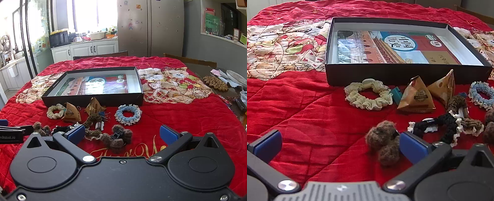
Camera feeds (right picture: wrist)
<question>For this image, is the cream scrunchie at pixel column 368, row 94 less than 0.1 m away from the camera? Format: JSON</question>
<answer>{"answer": false}</answer>
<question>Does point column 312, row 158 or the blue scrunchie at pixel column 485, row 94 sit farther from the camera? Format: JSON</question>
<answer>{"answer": "blue scrunchie at pixel column 485, row 94"}</answer>
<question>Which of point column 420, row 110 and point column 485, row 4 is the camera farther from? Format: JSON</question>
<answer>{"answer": "point column 485, row 4"}</answer>
